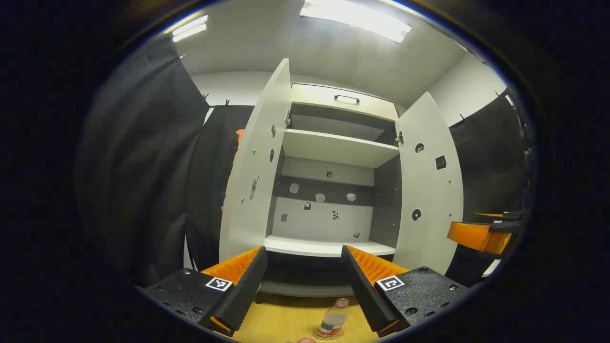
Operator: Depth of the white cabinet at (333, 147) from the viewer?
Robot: The depth is 60.6 centimetres.
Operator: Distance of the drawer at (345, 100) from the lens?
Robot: I'd estimate 55.5 centimetres.
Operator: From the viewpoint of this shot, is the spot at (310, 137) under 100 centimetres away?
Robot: Yes
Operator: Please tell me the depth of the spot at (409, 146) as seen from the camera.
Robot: Around 44.9 centimetres.
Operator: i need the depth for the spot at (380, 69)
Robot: The depth is 132.8 centimetres.
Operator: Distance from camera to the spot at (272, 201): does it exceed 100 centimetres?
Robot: No
